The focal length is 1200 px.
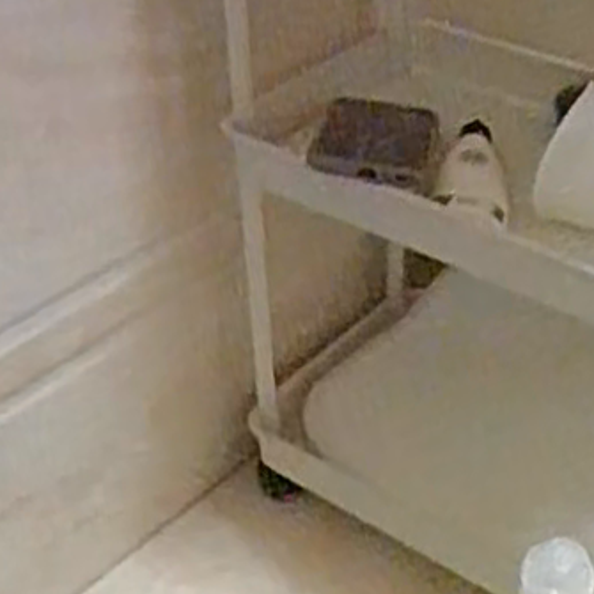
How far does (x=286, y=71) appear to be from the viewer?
922 mm

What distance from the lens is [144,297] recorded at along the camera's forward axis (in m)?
0.894

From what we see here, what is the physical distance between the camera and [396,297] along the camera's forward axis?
3.526 ft

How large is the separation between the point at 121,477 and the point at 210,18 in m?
0.353

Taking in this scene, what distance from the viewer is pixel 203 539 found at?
0.977 m

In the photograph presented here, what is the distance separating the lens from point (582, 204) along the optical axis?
2.556 ft

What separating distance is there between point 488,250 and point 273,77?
294 millimetres

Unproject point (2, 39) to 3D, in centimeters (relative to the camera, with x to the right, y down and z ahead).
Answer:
(-17.6, -15.4, 71.7)

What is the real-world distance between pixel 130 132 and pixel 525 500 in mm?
405

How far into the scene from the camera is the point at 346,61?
911mm

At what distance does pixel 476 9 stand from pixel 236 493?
437 mm

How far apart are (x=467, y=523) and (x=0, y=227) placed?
0.415 m

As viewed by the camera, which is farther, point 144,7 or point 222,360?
point 222,360

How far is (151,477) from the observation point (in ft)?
3.154

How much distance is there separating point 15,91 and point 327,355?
41.5 centimetres

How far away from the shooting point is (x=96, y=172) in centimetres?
81.1

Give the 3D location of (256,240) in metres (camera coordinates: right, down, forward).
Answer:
(-0.030, -0.042, 0.884)

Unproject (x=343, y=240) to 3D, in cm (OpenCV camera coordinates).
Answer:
(4.0, -5.0, 104.9)

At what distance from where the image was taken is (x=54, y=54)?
75.7 cm

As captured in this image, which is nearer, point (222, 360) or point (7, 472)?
point (7, 472)
